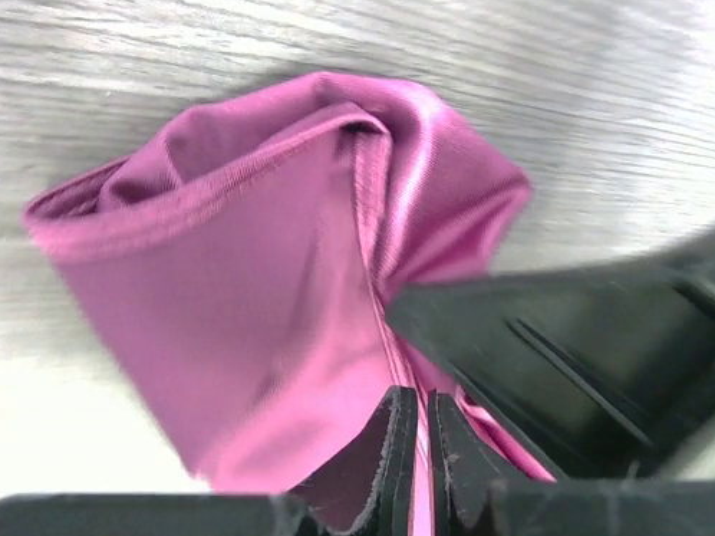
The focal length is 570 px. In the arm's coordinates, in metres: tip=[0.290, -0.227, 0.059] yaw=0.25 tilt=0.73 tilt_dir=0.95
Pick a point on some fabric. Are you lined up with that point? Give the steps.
Fabric: pixel (234, 256)
Going straight down, the gripper lands at: (348, 344)
Error right in the image ≈ -0.031 m
Error up in the image ≈ 0.035 m
Image right, in the arm's axes = (cos(yaw), sin(yaw)) = (cos(0.25), sin(0.25)) = (0.969, 0.247)
Image up, in the arm's axes = (-sin(yaw), cos(yaw)) = (-0.247, 0.969)
Move = error right × image right + error up × image up = -0.031 × (0.969, 0.247) + 0.035 × (-0.247, 0.969) = (-0.039, 0.026) m
Target = tip + move = (0.290, -0.227) + (-0.039, 0.026) = (0.251, -0.201) m
Length of the move = √((-0.039)² + 0.026²) = 0.047 m
Lined up (within 0.02 m)? 0.047 ≥ 0.02, so no
